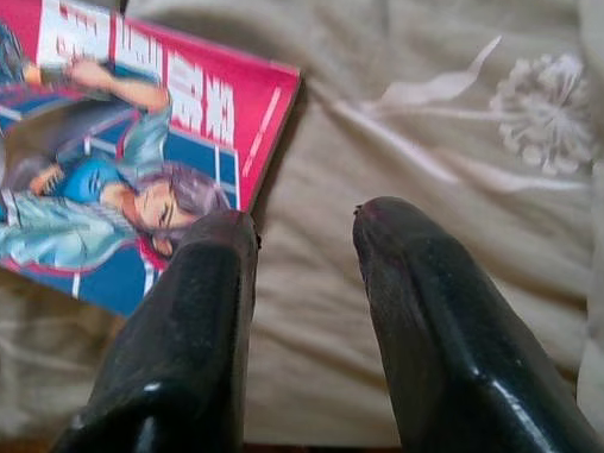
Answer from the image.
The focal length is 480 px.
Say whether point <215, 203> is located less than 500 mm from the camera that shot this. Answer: yes
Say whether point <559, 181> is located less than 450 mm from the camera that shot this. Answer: yes
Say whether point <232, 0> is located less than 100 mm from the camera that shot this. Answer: no
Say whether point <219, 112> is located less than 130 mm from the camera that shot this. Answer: no
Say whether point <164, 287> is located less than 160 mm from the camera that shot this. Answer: yes
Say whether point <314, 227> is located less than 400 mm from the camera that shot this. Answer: yes
